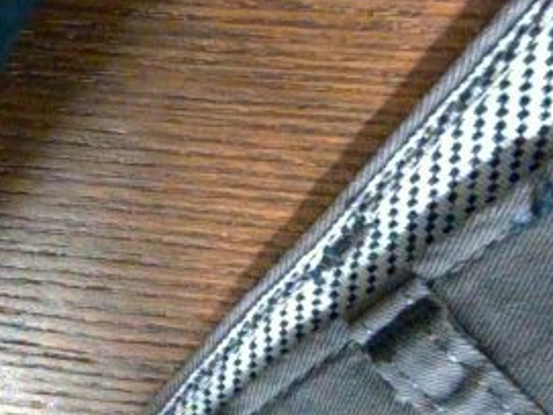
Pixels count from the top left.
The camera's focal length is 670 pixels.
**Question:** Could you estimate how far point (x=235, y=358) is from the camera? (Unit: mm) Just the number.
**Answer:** 87

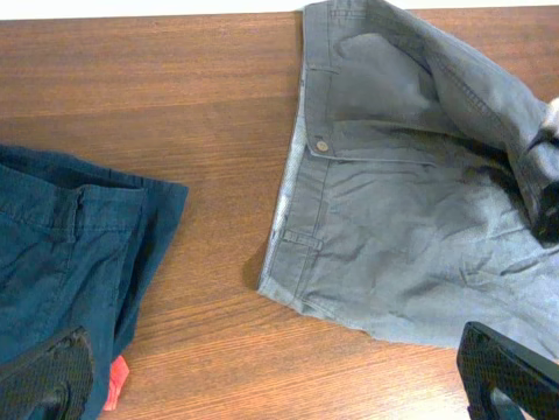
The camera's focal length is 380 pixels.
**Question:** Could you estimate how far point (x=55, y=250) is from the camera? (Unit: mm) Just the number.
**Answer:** 303

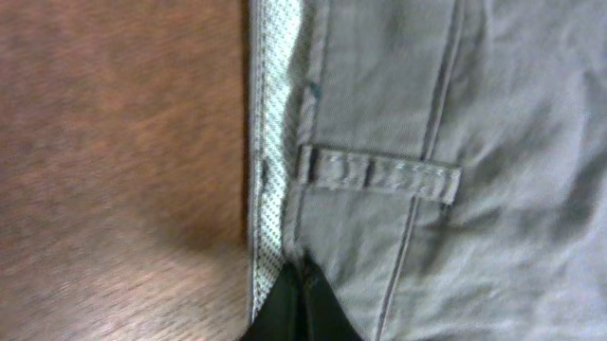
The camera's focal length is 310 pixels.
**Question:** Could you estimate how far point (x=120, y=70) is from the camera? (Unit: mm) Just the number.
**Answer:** 80

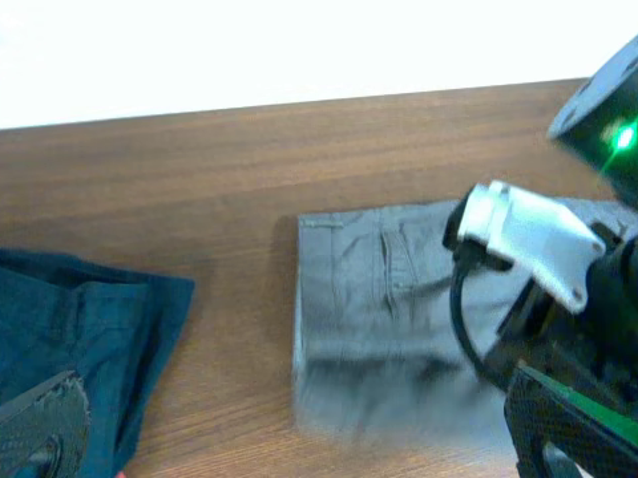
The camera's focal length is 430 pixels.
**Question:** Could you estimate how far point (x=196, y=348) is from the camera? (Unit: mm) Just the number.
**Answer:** 418

